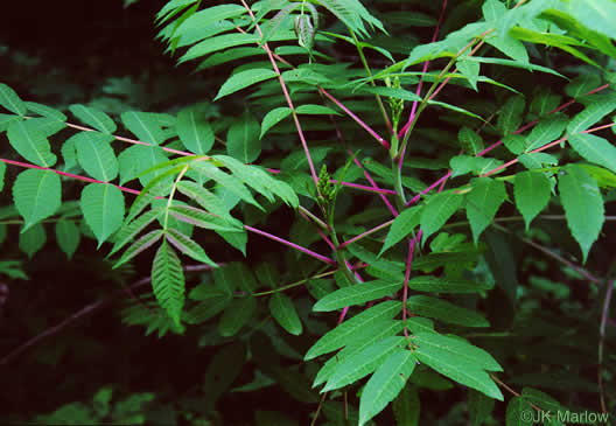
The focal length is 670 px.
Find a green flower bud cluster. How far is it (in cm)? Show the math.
Pixel: (394, 102)
Edges: (393, 77), (397, 127)
Apparent size = sqrt((397 - 393)**2 + (127 - 77)**2) = 50 px
Physical size ~ 3.8 cm
Distance from the camera = focal length * physical size / apparent size = 670 * 3.8 / 50 = 50.9 cm
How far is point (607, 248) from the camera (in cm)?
70.9
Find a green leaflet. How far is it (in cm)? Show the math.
Pixel: (352, 328)
Edges: (305, 356), (398, 301)
Apparent size = sqrt((398 - 305)**2 + (356 - 301)**2) = 108 px
Physical size ~ 7.6 cm
Distance from the camera = focal length * physical size / apparent size = 670 * 7.6 / 108 = 47.1 cm
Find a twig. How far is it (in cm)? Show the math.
Pixel: (602, 342)
Edges: (601, 409), (608, 281)
Apparent size = sqrt((608 - 601)**2 + (409 - 281)**2) = 128 px
Physical size ~ 13.9 cm
Distance from the camera = focal length * physical size / apparent size = 670 * 13.9 / 128 = 72.8 cm
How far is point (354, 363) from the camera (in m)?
0.428
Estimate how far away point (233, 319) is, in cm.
57.1
